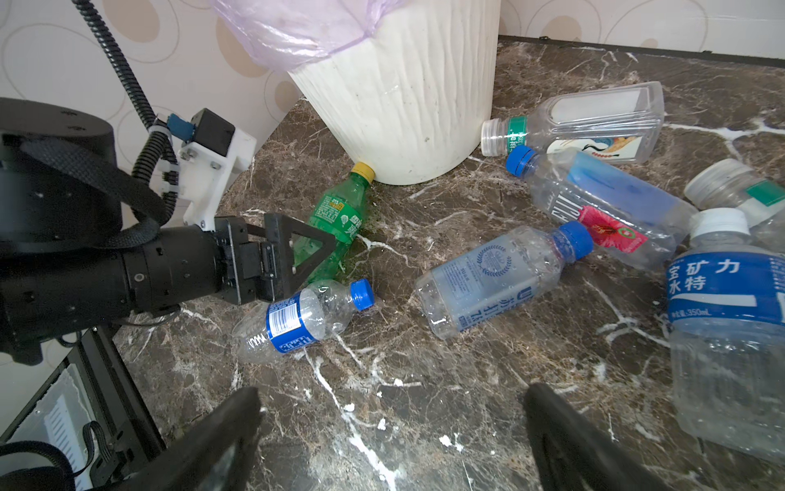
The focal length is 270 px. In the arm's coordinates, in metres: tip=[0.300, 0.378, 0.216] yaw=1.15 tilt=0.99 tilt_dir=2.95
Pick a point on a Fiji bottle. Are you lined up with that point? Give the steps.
Fiji bottle: at (603, 203)
Going straight down, the gripper lands at: (456, 395)
Offset right in the image ≈ 0.148 m
Offset up in the image ≈ 0.139 m
Image right, in the arm's axes = (cos(yaw), sin(yaw)) = (cos(1.15), sin(1.15)) = (0.408, 0.913)
Image up, in the arm's axes = (-sin(yaw), cos(yaw)) = (-0.913, 0.408)
Move = offset right · image right + offset up · image up = 0.148 · (0.408, 0.913) + 0.139 · (-0.913, 0.408) = (-0.067, 0.192) m
Target = tip + move = (0.300, 0.378) + (-0.067, 0.192) = (0.233, 0.570) m
Distance to move = √((-0.067)² + 0.192²) = 0.203 m
Lined up (within 0.02 m)? 0.203 ≥ 0.02, so no
